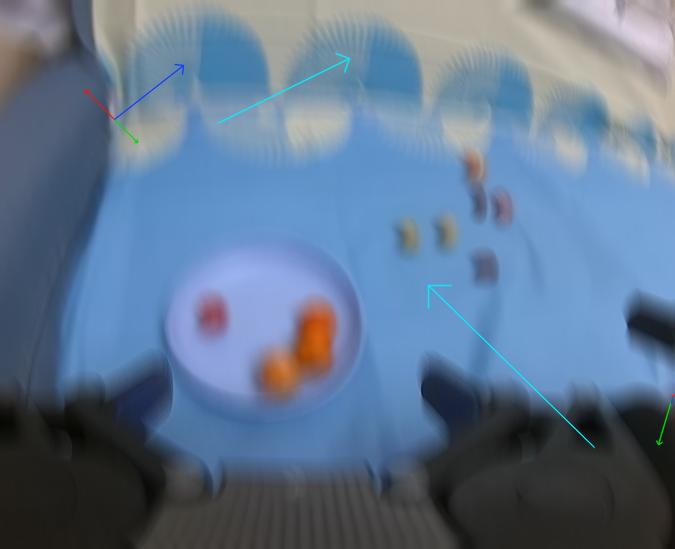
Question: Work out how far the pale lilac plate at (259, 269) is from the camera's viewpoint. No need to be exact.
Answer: The camera is 428mm from the pale lilac plate at (259, 269).

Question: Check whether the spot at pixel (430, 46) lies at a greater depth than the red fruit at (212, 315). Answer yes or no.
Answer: Yes.

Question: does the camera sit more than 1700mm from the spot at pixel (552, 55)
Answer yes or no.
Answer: No.

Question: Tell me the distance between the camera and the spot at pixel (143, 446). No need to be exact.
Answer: Looks like 65mm.

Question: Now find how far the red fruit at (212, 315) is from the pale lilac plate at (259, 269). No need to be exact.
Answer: Approximately 87mm.

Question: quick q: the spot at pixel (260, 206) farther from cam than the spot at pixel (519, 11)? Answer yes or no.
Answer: No.

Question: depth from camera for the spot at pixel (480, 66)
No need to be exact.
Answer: About 676mm.

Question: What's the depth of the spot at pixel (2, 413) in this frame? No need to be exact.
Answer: Close to 63mm.

